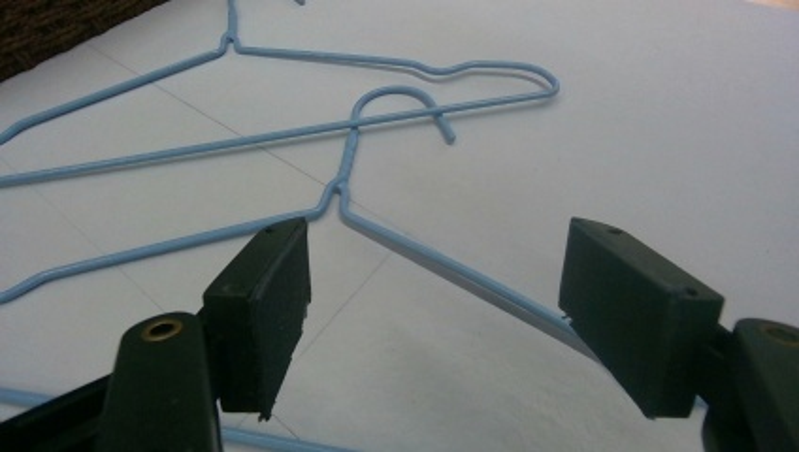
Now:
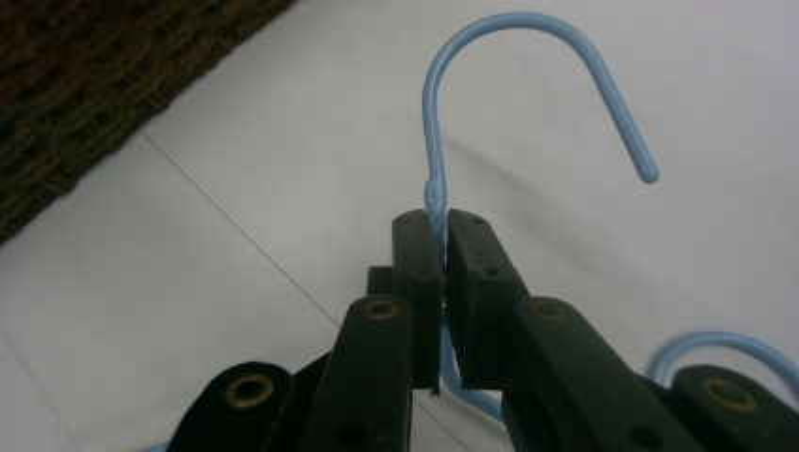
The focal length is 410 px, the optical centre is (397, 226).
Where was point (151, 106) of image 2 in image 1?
[94, 26]
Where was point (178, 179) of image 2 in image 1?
[105, 60]
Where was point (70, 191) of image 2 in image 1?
[32, 69]
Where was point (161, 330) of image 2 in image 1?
[81, 120]
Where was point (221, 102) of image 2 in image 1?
[139, 29]
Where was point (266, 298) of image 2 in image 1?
[151, 101]
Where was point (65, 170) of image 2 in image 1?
[30, 50]
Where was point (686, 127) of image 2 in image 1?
[397, 22]
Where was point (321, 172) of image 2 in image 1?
[194, 52]
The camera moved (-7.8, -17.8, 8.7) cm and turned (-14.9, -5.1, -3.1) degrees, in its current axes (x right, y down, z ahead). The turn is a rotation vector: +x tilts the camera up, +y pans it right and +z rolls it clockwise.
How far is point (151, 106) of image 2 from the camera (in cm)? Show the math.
In image 1: (94, 26)
Lens distortion: small
Without the rotation = (94, 26) rotated by (14.9, 5.1, 3.1) degrees = (113, -128)
Disparity in y = -128 - 106 = -234 px
Pixels from centre = -128 - 226 = -354 px
Depth = (focal length * move down - pixels from centre * move ahead) / disparity = (410 * (-17.8) - (-354) * 8.7) / (-234) = (-7298 - (-3079.8)) / (-234) = -4218.2 / (-234) = 18.0 cm
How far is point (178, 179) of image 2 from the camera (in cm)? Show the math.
In image 1: (105, 60)
Lens distortion: small
Without the rotation = (105, 60) rotated by (14.9, 5.1, 3.1) degrees = (130, -84)
Disparity in y = -84 - 179 = -263 px
Pixels from centre = -84 - 226 = -310 px
Depth = (focal length * move down - pixels from centre * move ahead) / disparity = (410 * (-17.8) - (-310) * 8.7) / (-263) = (-7298 - (-2697)) / (-263) = -4601 / (-263) = 17.5 cm
